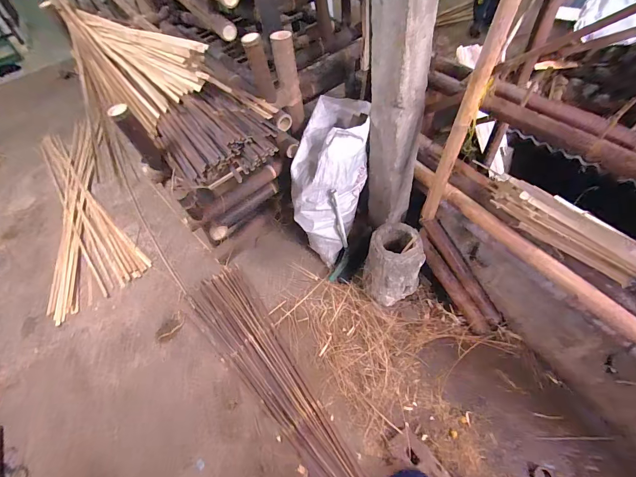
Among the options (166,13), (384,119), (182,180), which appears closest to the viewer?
(182,180)

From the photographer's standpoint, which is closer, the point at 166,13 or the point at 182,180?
the point at 182,180

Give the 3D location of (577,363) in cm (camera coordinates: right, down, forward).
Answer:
(101.5, 49.2, 130.2)

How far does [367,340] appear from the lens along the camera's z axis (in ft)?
4.963

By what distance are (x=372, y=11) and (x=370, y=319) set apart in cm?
121.7

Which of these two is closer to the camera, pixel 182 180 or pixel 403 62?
pixel 403 62

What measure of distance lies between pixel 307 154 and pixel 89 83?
1.135 m

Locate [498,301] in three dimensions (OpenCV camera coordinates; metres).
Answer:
(0.807, 0.282, 1.488)

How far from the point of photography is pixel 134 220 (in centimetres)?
216.2

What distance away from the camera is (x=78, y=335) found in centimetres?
169.9

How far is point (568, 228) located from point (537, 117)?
1.215ft

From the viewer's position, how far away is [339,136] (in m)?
1.346

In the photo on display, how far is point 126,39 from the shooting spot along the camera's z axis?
1.606 m

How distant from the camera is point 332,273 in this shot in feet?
5.733

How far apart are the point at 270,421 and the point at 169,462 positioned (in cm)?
42.3

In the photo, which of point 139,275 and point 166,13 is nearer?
point 139,275

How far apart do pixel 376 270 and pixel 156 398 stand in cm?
115.1

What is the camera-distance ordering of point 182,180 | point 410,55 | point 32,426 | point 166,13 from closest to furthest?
point 410,55 → point 182,180 → point 32,426 → point 166,13

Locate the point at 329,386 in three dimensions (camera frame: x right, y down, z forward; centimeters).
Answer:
(4.9, 63.6, 141.8)

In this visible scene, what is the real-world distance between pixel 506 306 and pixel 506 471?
62.7 centimetres

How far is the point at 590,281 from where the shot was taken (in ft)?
3.666

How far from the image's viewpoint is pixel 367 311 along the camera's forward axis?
1.594 meters

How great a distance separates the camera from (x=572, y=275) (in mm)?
1151
